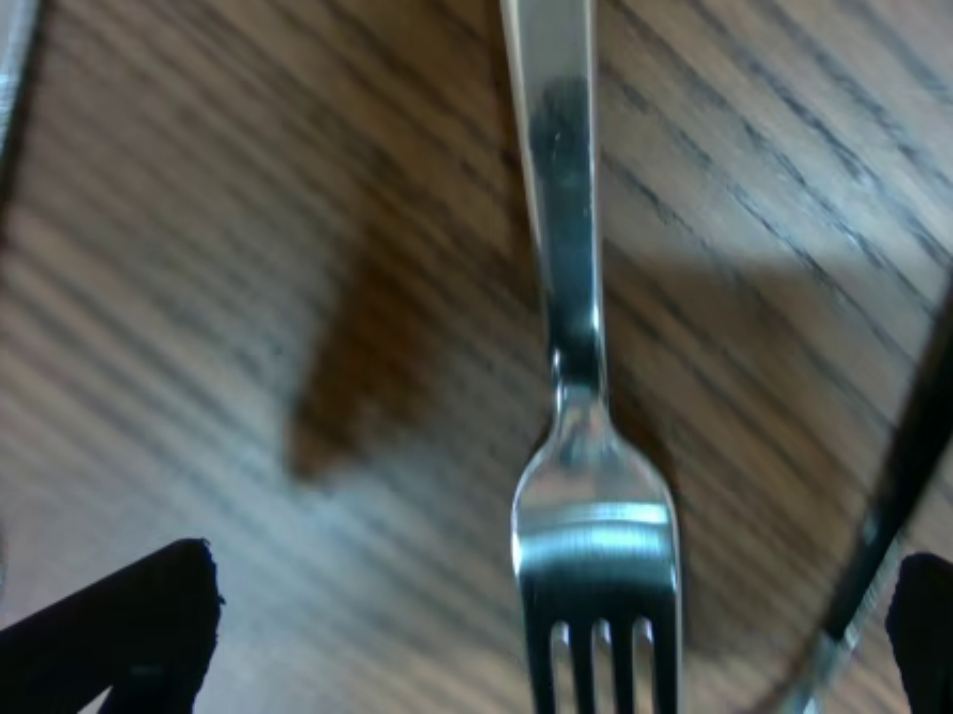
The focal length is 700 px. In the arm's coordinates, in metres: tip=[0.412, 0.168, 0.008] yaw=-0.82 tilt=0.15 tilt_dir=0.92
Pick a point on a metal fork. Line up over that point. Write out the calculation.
Metal fork: at (595, 533)
Going straight down, the gripper lands at: (553, 523)
Gap right in the image ≈ 0.006 m
Gap up in the image ≈ -0.002 m
Image right, in the arm's axes = (cos(yaw), sin(yaw)) = (cos(-0.82), sin(-0.82)) = (0.682, -0.731)
Image up, in the arm's axes = (-sin(yaw), cos(yaw)) = (0.731, 0.682)
Move = gap right · image right + gap up · image up = 0.006 · (0.682, -0.731) + (-0.002) · (0.731, 0.682) = (0.003, -0.006) m
New position = tip + move = (0.412, 0.168) + (0.003, -0.006) = (0.415, 0.162) m
Length of the move = √(0.003² + (-0.006)²) = 0.007 m
Lined up to begin with (within 0.02 m)? 0.007 < 0.02, so yes
